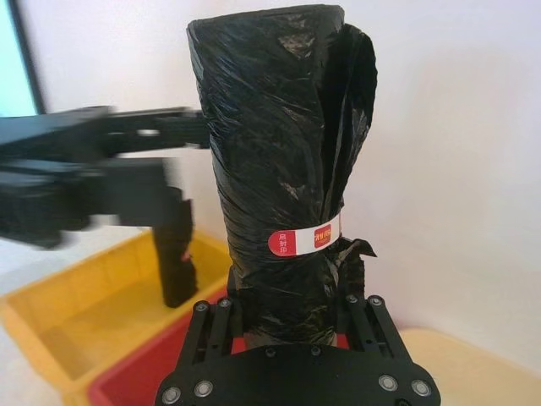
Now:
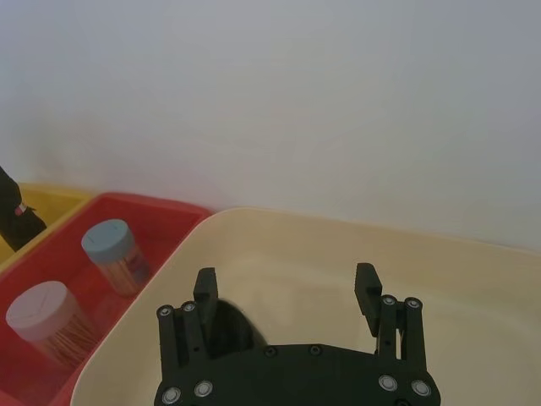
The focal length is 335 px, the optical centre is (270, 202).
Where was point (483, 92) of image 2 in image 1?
out of view
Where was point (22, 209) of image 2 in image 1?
[186, 256]
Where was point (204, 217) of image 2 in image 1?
hidden
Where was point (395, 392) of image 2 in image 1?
on the gripper
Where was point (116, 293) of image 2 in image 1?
hidden
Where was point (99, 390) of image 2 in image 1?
out of view
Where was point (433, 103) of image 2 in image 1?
out of view
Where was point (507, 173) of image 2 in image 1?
out of view
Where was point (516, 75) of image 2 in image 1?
out of view
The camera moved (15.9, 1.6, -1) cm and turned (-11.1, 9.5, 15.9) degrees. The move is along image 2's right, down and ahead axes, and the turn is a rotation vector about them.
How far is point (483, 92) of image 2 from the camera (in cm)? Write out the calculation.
Same point in image 1: out of view, so can't triangulate
Depth: about 23.9 cm
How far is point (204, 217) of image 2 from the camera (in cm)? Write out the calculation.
Same point in image 1: hidden, so can't triangulate
Depth: about 38.9 cm
